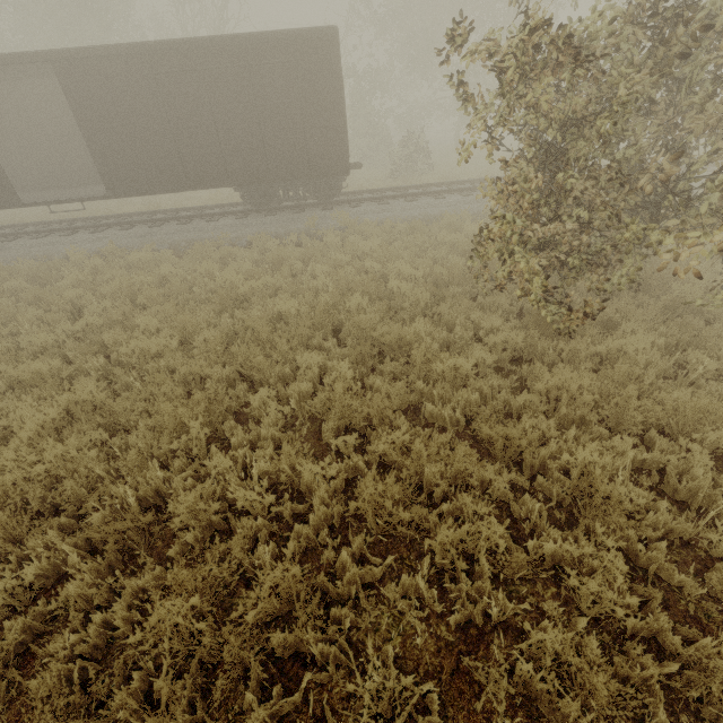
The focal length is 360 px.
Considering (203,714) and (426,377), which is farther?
(426,377)

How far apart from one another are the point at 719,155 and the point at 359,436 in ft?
21.7

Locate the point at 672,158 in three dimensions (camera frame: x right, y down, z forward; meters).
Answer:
(3.79, -2.47, 4.41)

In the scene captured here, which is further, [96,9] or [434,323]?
[96,9]

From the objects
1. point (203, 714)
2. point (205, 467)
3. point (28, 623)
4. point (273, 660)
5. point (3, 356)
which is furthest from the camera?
point (3, 356)

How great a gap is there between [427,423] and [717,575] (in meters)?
2.98

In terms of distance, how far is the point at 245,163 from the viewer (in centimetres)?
1164

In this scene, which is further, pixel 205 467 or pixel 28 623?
pixel 205 467

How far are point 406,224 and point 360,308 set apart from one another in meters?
5.20

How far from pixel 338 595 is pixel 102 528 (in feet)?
8.28

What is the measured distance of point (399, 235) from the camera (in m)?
11.0

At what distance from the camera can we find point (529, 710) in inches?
102

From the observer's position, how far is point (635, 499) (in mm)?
3561

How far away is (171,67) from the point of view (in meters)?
10.2

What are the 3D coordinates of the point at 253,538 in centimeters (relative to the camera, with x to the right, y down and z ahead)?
(-110, 181, 370)

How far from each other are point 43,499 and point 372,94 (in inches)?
1129

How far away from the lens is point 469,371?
16.5ft

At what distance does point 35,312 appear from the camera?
8.25 metres

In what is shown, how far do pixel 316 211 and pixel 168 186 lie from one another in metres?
4.85

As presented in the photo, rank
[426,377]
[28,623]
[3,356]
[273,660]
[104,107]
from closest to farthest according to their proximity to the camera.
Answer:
[273,660] → [28,623] → [426,377] → [3,356] → [104,107]

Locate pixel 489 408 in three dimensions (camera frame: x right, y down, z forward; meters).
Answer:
(1.58, 0.58, 4.46)

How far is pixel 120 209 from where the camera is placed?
1811 cm
